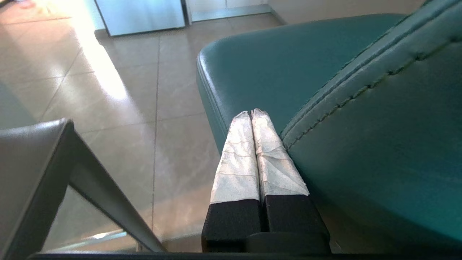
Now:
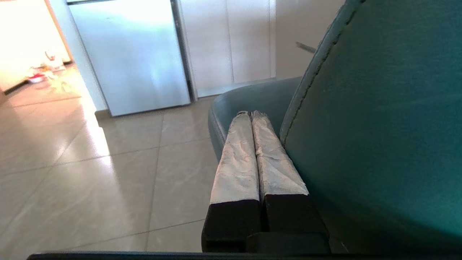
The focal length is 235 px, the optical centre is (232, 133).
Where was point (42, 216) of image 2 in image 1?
[67, 112]
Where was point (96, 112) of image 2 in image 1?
[95, 31]
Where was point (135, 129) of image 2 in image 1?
[134, 47]
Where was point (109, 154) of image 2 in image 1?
[114, 68]
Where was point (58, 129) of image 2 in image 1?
[60, 46]
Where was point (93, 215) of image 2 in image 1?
[108, 112]
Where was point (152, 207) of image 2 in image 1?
[156, 107]
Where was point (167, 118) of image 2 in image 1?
[163, 39]
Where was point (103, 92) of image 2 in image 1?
[100, 11]
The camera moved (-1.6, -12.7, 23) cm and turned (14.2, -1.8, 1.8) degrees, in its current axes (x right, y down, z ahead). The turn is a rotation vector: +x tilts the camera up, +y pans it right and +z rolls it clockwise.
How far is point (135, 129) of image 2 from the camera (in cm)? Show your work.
Match in image 1: (134, 47)
Lens distortion: small
Corrected for the turn = (134, 47) rotated by (-14.2, 1.8, -1.8) degrees = (146, 112)
Parallax in y = 112 - 129 = -17 px
Pixels from centre = 112 - 133 = -21 px
Depth = (focal length × move down - pixels from centre × move ahead) / parallax = (235 × (-12.7) - (-21) × 23) / (-17) = (-2984.5 - (-483)) / (-17) = -2501.5 / (-17) = 147.1 cm
